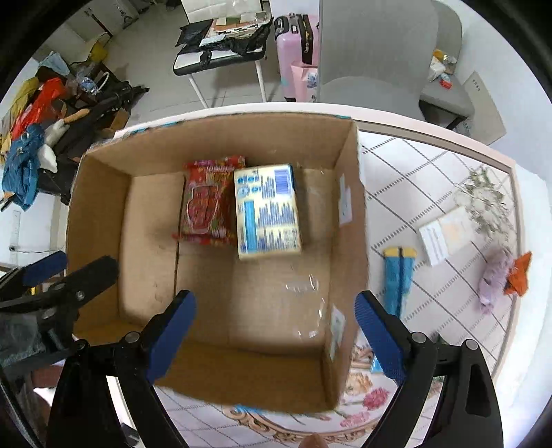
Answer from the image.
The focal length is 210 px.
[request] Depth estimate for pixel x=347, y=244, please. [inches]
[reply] 7.2 in.
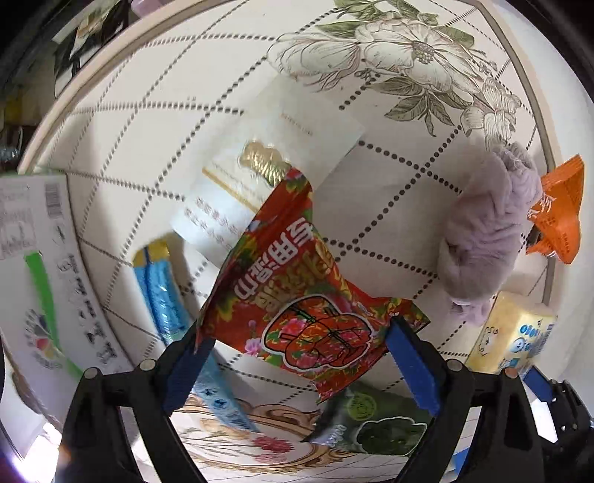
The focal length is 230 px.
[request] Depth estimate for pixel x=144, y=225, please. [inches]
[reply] 4.5 in.
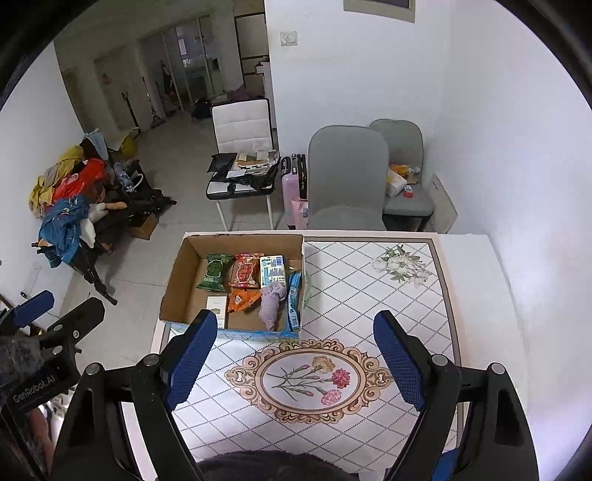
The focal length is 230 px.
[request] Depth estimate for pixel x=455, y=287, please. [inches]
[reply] 22.7 in.
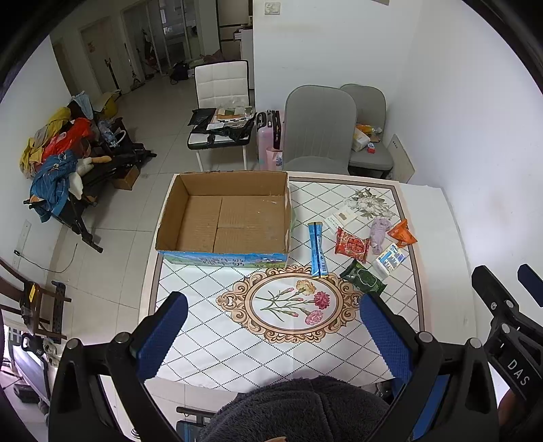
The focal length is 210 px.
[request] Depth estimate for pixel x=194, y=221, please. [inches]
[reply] 24.1 in.
